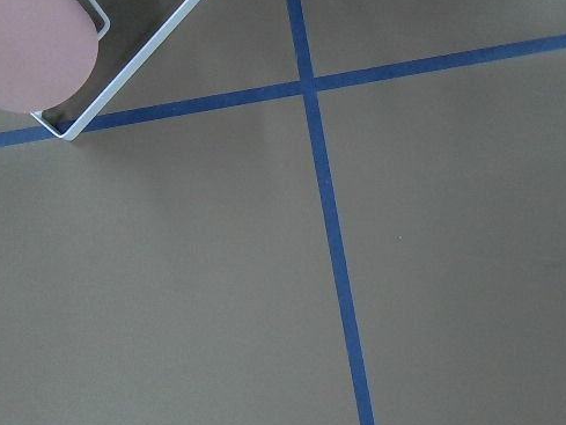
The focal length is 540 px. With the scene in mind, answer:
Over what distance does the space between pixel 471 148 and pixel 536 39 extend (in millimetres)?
88

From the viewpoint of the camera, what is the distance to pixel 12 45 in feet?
0.911

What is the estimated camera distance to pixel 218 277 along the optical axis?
1.235 ft

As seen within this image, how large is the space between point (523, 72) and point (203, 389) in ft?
1.034

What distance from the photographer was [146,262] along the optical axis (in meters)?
0.378

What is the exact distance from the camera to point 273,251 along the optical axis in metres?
0.376

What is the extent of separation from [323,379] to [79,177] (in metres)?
0.221

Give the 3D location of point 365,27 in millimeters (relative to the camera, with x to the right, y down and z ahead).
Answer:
(57, -129, 377)

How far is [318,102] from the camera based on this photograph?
37.7 cm

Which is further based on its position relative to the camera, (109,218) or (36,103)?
(109,218)

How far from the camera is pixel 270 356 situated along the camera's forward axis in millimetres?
374

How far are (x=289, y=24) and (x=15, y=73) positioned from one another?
0.180 m

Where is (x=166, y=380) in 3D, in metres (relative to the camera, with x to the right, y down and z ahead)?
(-0.082, 0.118, 0.376)

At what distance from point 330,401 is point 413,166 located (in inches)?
6.87

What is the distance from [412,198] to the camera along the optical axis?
37.3 centimetres

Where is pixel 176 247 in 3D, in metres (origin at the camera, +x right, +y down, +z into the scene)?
(-0.074, 0.024, 0.378)

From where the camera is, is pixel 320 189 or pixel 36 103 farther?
pixel 320 189

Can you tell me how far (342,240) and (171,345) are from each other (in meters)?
0.140

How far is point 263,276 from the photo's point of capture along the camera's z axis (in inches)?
14.78

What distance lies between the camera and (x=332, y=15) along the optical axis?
1.240 feet

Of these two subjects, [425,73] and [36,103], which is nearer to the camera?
[36,103]
